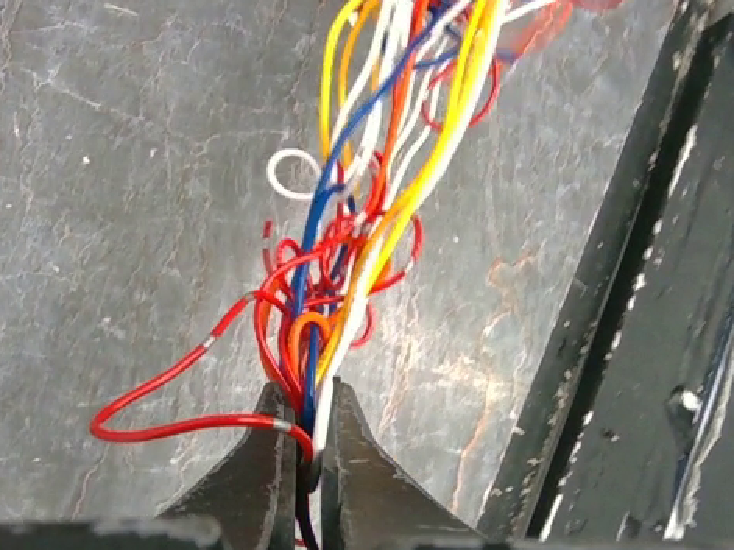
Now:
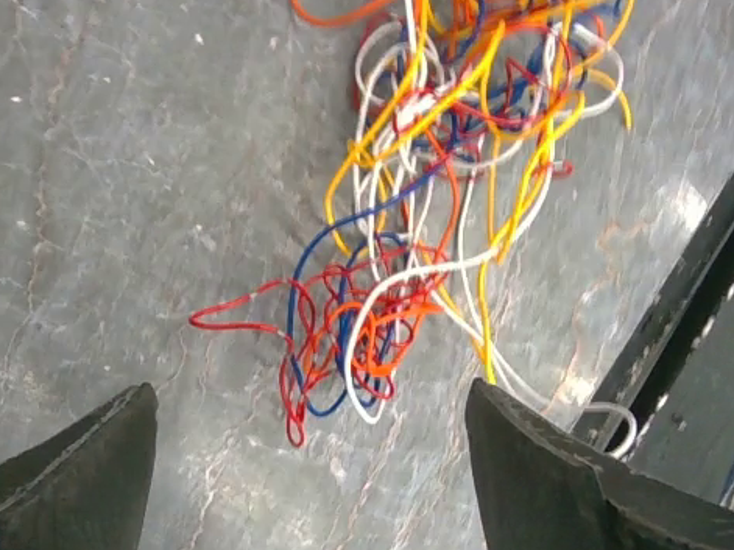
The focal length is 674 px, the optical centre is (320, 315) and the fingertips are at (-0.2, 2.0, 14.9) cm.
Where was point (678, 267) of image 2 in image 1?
[577, 290]
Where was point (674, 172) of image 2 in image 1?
[547, 206]
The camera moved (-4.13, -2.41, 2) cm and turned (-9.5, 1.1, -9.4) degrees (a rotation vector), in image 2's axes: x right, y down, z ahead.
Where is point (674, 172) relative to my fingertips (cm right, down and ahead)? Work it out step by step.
Same point in image 1: (547, 206)
Lens distortion: small
Without the rotation = (547, 206) rotated by (9.5, -1.1, 9.4) degrees = (565, 128)
Shift in x = 565 − 674 = -109 px
Pixels from centre = 565 − 320 = 245 px
Depth = (focal length × move right − pixels from centre × move ahead) ÷ shift = (674 × (-4.13) − 245 × 2) ÷ (-109) = (-2783.62 − 490) ÷ (-109) = -3273.62 ÷ (-109) = 30.0 cm
Right of the camera = (x − centre x) × depth ÷ focal length = (674 − 320) × 30.0 ÷ 674 = 15.8 cm
Down from the camera = (y − centre y) × depth ÷ focal length = (172 − 315) × 30.0 ÷ 674 = -6.4 cm
From the fingertips = (right, down, depth) − fingertips = (15.8, -6.4, 30.0) − (-0.2, 2.0, 14.9) = (16.0, -8.4, 15.1) cm
Between the fingers? no
